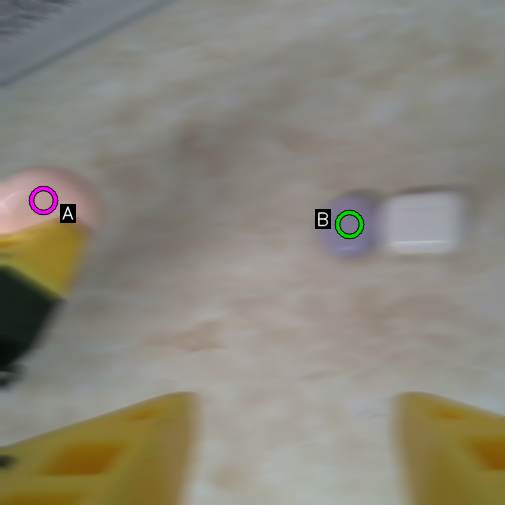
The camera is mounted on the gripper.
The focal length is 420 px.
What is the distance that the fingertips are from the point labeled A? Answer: 18.1 centimeters
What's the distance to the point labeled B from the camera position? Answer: 31.1 centimeters
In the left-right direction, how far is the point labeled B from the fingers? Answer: right 4.2 centimeters
